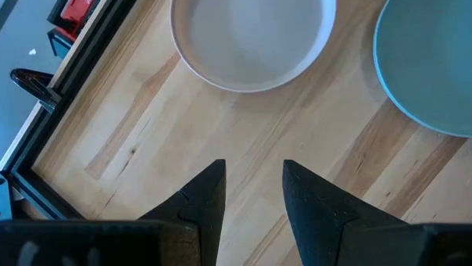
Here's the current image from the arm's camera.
Gripper vs the teal plate near (428, 37) in the camera picture: move up or move down to point straight at it? up
Looking at the image, is the teal plate near (428, 37) situated on the gripper's left or right? right
In the approach direction, what's the distance between the fingertips and the teal plate near (428, 37) (inches)? Round it. 7 inches
